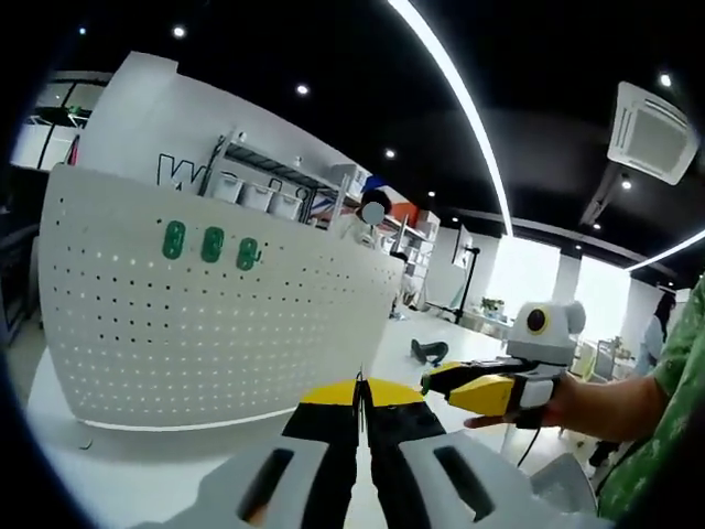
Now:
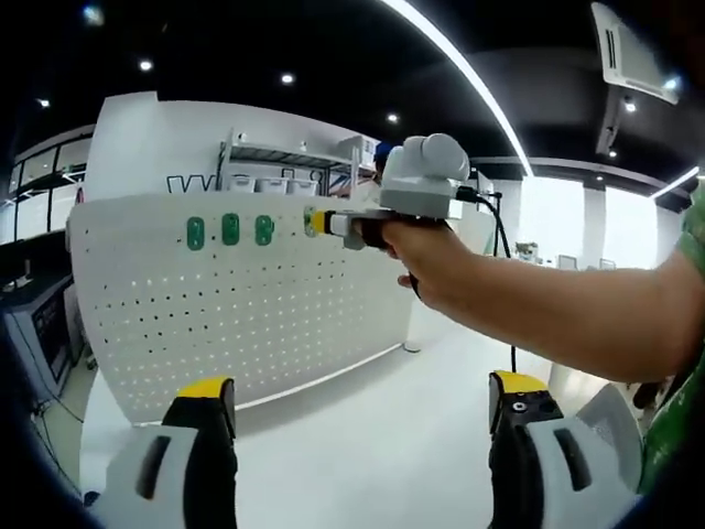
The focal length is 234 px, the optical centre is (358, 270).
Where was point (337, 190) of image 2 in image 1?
[319, 212]
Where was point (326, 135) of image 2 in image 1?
[322, 155]
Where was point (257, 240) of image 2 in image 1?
[237, 264]
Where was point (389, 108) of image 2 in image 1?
[389, 144]
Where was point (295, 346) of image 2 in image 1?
[255, 378]
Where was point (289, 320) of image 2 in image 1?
[254, 352]
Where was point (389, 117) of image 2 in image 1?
[387, 152]
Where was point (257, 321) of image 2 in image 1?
[221, 348]
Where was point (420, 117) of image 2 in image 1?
[416, 158]
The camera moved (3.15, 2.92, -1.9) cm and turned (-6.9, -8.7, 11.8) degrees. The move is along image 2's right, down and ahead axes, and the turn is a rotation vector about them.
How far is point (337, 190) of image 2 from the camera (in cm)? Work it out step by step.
In image 1: (319, 212)
Lens distortion: small
Corrected for the turn = (319, 212) rotated by (6.9, 8.7, -11.8) degrees = (340, 188)
Parallax in x = 340 - 337 = 3 px, too small to triangulate
Depth by eye ~ 318.4 cm
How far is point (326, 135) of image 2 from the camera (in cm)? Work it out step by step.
In image 1: (322, 155)
Lens distortion: too large to triangulate
Depth by eye ~ 294.6 cm
